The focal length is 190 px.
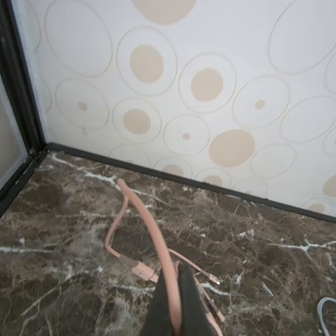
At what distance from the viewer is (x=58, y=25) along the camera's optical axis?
0.981ft

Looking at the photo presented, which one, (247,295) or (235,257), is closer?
(247,295)

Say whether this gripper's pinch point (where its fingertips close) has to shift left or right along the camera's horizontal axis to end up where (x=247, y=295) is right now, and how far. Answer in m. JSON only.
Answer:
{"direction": "right", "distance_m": 0.139}

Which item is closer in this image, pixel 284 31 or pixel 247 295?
pixel 284 31

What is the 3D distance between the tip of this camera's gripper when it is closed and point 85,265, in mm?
258

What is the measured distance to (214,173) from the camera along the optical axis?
1.606ft

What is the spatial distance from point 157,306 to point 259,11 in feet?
1.152

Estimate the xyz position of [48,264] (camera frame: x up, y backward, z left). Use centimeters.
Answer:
(-13.4, -28.6, 17.7)

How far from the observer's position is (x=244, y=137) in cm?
41.3

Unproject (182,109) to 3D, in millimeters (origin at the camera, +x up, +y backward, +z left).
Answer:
(111, -378, -30)

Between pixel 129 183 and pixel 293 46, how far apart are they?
37.4 centimetres

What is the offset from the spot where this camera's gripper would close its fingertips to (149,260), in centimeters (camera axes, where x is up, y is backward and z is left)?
(-9.9, -23.2, 3.4)

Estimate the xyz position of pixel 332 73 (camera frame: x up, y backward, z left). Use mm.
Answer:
(151, -310, -283)

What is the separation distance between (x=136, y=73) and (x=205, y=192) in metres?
0.286

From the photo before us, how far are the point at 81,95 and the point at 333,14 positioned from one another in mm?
426

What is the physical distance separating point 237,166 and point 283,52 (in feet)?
0.795

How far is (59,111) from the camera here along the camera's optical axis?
1.316ft

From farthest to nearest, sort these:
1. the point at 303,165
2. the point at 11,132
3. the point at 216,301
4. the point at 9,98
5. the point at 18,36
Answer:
the point at 303,165
the point at 11,132
the point at 9,98
the point at 18,36
the point at 216,301

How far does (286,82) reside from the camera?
32.7 centimetres

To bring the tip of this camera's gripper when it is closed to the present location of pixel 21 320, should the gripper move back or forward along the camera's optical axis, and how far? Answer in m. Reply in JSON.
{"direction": "forward", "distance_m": 0.148}

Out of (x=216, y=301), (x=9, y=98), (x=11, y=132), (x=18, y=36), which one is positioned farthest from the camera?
(x=11, y=132)

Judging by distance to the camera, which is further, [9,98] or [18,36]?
[9,98]

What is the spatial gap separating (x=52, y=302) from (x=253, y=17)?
470 millimetres

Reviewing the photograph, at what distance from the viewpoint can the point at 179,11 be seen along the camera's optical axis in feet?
0.899

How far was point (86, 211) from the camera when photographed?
35.2cm

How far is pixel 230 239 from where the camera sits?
0.392 metres

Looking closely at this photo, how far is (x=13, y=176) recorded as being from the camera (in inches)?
16.09
